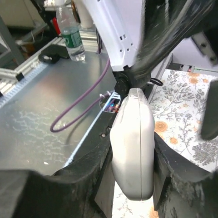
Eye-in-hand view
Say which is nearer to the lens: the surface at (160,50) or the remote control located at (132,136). remote control located at (132,136)
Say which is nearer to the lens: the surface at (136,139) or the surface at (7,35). surface at (136,139)
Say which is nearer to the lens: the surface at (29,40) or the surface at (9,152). surface at (9,152)
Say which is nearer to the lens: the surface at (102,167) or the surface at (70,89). surface at (102,167)
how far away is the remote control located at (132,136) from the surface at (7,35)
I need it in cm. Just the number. 252.1
